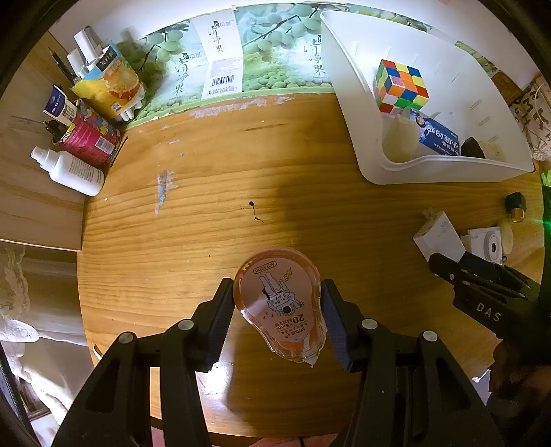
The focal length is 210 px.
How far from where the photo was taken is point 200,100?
0.790 feet

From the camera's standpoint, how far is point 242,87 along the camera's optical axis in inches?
9.42

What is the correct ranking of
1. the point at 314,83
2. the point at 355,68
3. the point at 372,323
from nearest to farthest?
the point at 372,323
the point at 355,68
the point at 314,83

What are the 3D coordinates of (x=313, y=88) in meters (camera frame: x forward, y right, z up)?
(0.233, 0.050, 0.189)

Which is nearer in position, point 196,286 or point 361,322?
point 361,322

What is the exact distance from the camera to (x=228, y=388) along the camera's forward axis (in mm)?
184

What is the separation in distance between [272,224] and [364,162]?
4.33 inches

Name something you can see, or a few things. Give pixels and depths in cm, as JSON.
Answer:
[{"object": "wooden table", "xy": [207, 206], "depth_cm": 21.6}]

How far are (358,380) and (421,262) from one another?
149 millimetres

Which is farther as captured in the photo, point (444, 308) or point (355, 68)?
point (444, 308)

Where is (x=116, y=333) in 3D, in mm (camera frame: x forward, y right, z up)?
(200, -214, -139)

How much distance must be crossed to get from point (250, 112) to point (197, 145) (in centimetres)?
7.6

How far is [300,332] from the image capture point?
0.105 metres

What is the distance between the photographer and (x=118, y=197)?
0.746ft

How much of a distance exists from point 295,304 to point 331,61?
0.269 m

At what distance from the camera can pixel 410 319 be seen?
18.4 centimetres

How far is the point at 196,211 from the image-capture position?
8.50 inches

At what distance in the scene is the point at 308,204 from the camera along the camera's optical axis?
0.210m
